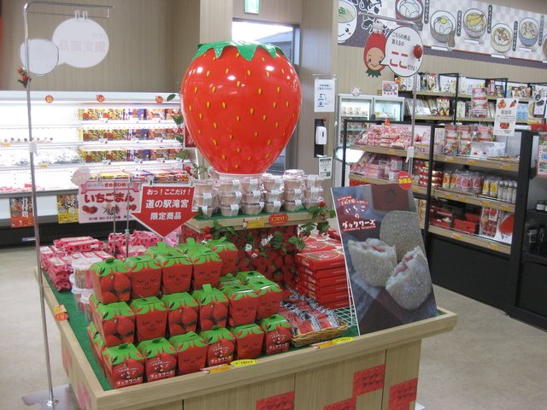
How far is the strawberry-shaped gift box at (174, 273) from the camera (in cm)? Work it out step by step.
Endpoints: (172, 247), (172, 293)
True size ≈ 17.6 cm
Size in the image = 293 - 247 = 46 px
Focal length ≈ 530 px
Depth = focal length · true size / size in the image = 530 · 17.6 / 46 = 202.8 cm
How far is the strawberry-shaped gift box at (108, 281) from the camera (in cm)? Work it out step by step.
Endpoints: (110, 257), (110, 303)
True size ≈ 16.5 cm
Size in the image = 303 - 257 = 46 px
Depth = focal length · true size / size in the image = 530 · 16.5 / 46 = 190.1 cm
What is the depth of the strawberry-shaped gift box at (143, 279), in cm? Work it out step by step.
Endpoints: (143, 254), (143, 297)
True size ≈ 16.0 cm
Size in the image = 297 - 254 = 43 px
Depth = focal length · true size / size in the image = 530 · 16.0 / 43 = 197.2 cm
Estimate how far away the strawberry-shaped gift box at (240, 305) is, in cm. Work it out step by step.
Endpoints: (240, 284), (240, 325)
True size ≈ 15.3 cm
Size in the image = 325 - 284 = 41 px
Depth = focal length · true size / size in the image = 530 · 15.3 / 41 = 197.8 cm
